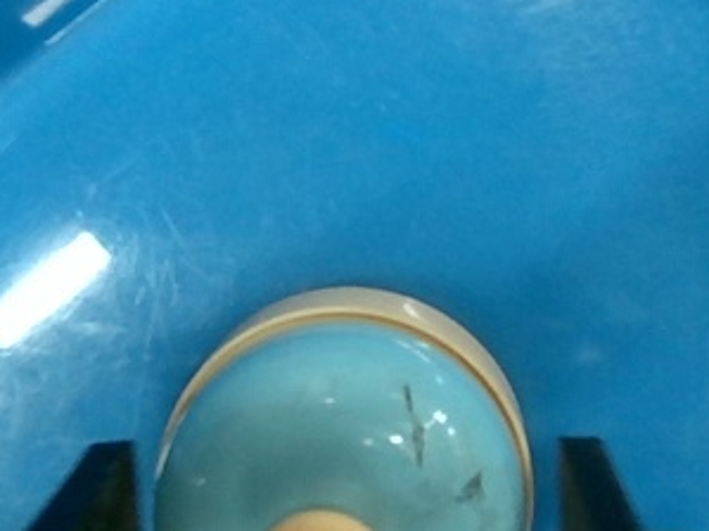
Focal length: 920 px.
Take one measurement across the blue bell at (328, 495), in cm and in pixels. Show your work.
Real size ≈ 5.9 cm
Endpoints: (155, 495), (532, 495)
Apparent size = 532 - 155 = 377 px
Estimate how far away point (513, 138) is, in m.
0.165
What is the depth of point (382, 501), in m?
0.130
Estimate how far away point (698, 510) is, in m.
0.167
